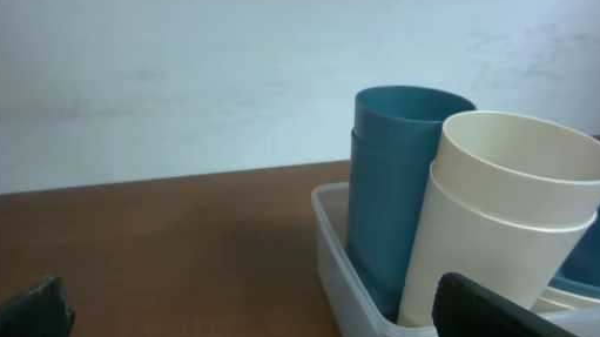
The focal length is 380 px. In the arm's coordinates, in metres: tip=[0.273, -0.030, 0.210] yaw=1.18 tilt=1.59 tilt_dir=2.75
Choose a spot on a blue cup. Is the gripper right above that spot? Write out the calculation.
Blue cup: pixel (389, 154)
Spot straight below the gripper: below the image
Gap right in the image ≈ 0.099 m
Gap up in the image ≈ 0.186 m
Image right, in the arm's axes = (cos(yaw), sin(yaw)) = (cos(1.18), sin(1.18)) = (0.381, 0.925)
Image up, in the arm's axes = (-sin(yaw), cos(yaw)) = (-0.925, 0.381)
Move = gap right × image right + gap up × image up = 0.099 × (0.381, 0.925) + 0.186 × (-0.925, 0.381) = (-0.134, 0.162) m
Goal = tip + move = (0.273, -0.030) + (-0.134, 0.162) = (0.139, 0.132) m
Distance to move = √((-0.134)² + 0.162²) = 0.210 m
Lined up (within 0.02 m)? 0.210 ≥ 0.02, so no
